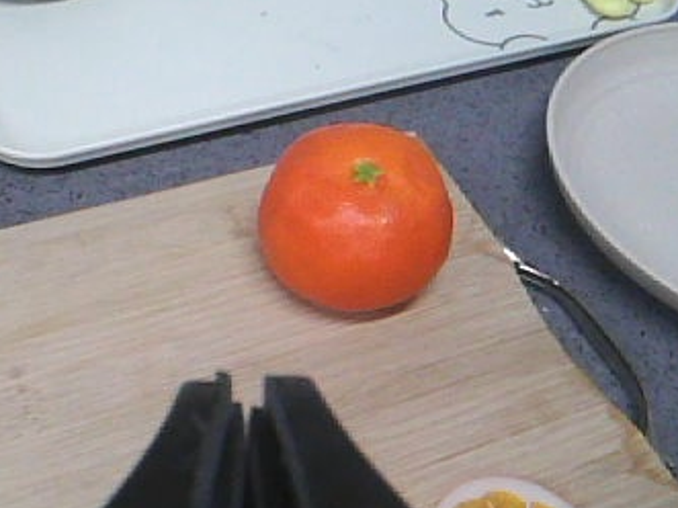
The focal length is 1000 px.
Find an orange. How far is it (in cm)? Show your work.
Location: (355, 214)
Endpoints: (259, 217), (451, 217)
Span in the image = 451 - 259 = 192 px
True span: about 6.9 cm
Depth = focal length * true span / span in the image = 1000 * 6.9 / 192 = 35.9 cm
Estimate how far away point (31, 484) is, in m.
0.326
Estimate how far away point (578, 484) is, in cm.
33.3
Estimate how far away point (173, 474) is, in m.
0.095
